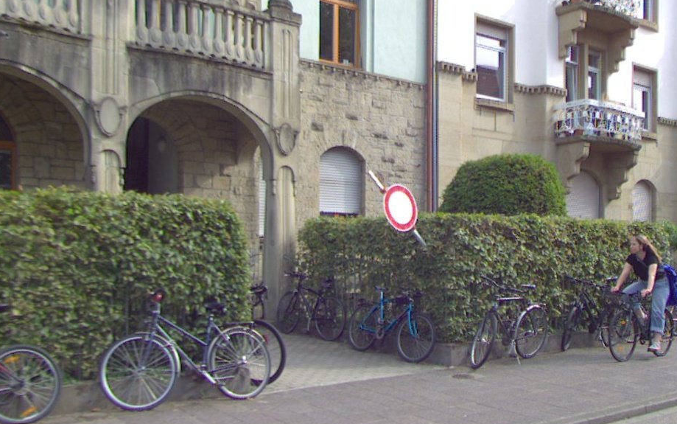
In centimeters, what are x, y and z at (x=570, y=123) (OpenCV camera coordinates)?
(633, -232, 1996)

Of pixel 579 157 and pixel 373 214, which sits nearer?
pixel 373 214

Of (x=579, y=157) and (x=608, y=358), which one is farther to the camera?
(x=579, y=157)

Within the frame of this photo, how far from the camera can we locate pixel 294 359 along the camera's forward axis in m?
9.24

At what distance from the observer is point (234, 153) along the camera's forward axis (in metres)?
13.8

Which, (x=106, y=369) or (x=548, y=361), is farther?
(x=548, y=361)

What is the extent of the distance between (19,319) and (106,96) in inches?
204

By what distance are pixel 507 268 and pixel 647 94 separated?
1644 cm

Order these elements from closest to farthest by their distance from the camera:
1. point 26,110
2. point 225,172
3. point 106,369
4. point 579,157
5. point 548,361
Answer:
point 106,369 → point 548,361 → point 26,110 → point 225,172 → point 579,157

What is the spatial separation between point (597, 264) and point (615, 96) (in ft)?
39.2

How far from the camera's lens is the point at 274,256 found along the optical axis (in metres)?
12.5

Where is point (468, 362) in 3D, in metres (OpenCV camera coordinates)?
(1.68, 1.87, 9.30)

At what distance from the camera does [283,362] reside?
8.96 meters

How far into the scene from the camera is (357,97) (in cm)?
1623

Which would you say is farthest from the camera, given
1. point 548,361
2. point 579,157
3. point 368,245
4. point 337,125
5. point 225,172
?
point 579,157

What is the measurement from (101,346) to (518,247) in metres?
5.93

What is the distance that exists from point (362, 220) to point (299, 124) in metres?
4.74

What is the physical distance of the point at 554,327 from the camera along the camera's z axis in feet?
35.2

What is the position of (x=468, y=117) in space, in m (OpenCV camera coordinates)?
(3.30, -2.29, 18.56)

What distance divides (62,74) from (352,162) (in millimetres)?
7255

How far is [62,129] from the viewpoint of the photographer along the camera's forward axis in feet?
39.0

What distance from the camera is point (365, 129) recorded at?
16.3 meters

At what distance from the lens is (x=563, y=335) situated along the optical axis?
10642 millimetres
